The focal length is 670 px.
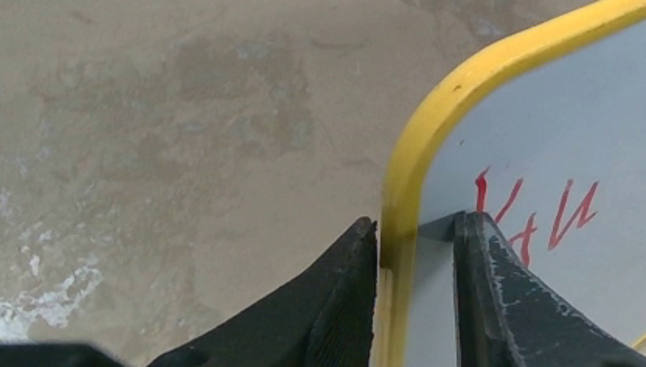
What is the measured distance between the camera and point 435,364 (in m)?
0.194

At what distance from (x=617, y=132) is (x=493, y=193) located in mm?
44

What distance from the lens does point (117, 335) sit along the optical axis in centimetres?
34.7

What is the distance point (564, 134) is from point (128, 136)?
0.280m

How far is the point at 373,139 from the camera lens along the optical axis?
1.332 feet

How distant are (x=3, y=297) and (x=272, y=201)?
0.129m

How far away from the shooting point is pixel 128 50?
1.304ft

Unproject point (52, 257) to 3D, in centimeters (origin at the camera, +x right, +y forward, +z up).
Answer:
(-12.6, 35.4, -3.3)

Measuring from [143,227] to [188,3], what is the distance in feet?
0.455

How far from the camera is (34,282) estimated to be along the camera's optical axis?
35.0 centimetres

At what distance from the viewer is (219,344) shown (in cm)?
8.2

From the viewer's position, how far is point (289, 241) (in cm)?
37.6

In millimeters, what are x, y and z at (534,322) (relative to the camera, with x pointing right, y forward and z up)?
(27, 84, -18)

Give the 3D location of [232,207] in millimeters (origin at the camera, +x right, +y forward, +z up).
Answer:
(-46, 377, -12)

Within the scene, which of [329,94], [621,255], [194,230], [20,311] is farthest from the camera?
[329,94]

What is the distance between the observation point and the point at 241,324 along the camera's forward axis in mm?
90

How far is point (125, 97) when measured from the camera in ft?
1.272

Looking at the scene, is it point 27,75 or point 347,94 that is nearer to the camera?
point 27,75

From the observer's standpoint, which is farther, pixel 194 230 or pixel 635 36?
pixel 194 230

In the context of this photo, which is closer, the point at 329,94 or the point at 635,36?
the point at 635,36

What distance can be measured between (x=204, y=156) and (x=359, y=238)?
27.1cm

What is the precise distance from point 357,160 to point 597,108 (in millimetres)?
252

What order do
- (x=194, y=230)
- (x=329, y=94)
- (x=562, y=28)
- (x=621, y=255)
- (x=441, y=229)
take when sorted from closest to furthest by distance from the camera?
(x=562, y=28) < (x=441, y=229) < (x=621, y=255) < (x=194, y=230) < (x=329, y=94)
